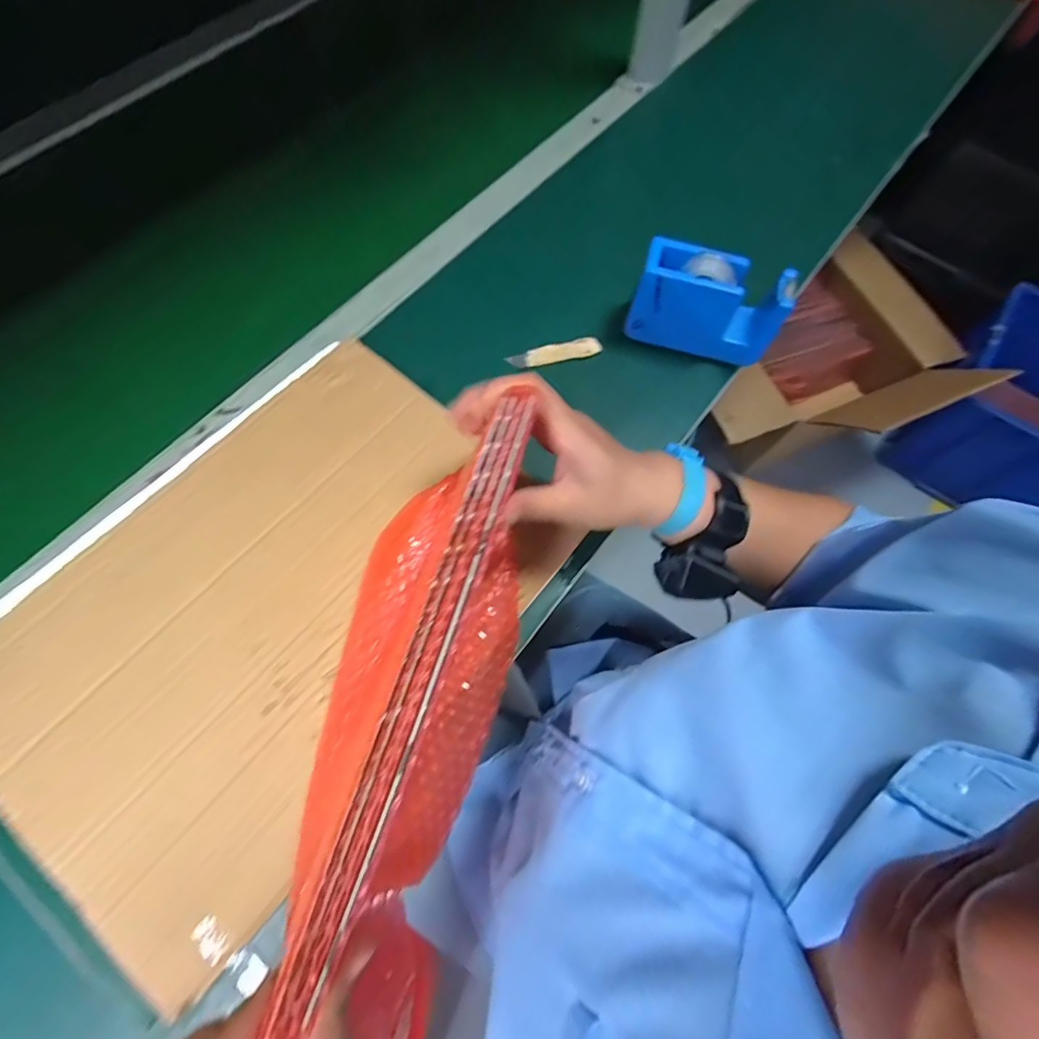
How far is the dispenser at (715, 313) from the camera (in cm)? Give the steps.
Opposite edges: (639, 280), (788, 317)
Actual size across the view ≈ 13.9 cm
Size in pixels = √((788 − 639)² + (317 − 280)²) = 154 px
Focal length ≈ 510 px
Depth = focal length × actual size / size in pixels = 510 × 13.9 / 154 = 46.0 cm
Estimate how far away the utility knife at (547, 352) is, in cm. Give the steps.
Opposite edges: (507, 363), (602, 344)
Actual size across the view ≈ 9.2 cm
Size in pixels = √((602 − 507)² + (363 − 344)²) = 97 px
Depth = focal length × actual size / size in pixels = 510 × 9.2 / 97 = 48.4 cm
